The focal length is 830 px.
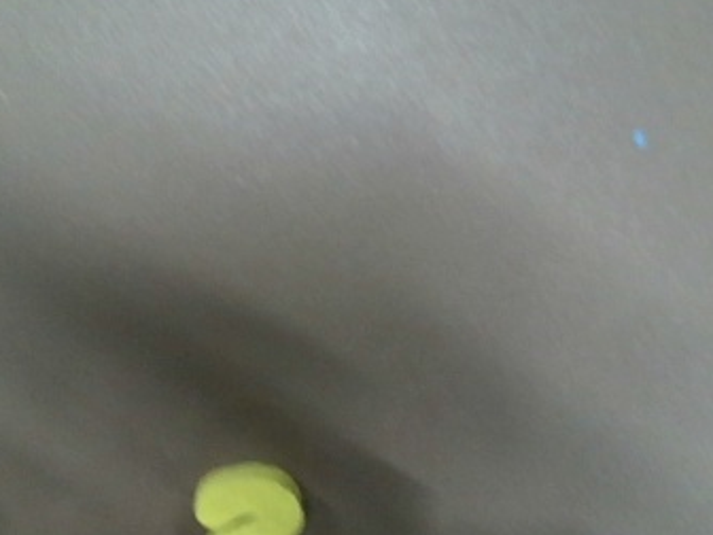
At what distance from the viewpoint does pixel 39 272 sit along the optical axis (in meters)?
0.150

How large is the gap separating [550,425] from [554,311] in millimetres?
23

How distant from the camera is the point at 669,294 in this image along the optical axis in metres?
0.159

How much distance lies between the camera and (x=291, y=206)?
151mm

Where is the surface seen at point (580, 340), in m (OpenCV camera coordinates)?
(0.043, 0.014, 0.160)

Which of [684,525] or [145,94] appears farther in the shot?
[684,525]

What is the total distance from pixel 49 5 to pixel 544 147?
0.091 metres

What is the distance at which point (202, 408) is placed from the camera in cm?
15.7

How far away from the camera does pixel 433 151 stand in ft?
0.497

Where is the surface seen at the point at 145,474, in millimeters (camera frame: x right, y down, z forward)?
(-41, 40, 158)

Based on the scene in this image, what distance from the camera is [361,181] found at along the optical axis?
0.151 metres

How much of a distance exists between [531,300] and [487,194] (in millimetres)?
22

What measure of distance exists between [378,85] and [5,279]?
0.077 m

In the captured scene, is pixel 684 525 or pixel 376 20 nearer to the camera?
pixel 376 20

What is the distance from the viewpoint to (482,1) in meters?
0.147

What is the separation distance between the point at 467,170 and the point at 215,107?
47 millimetres

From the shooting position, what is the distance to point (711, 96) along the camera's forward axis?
15.3cm

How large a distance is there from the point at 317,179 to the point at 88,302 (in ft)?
0.159

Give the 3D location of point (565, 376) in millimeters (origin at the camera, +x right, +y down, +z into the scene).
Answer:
(41, 21, 161)

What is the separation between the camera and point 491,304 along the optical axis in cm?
15.7
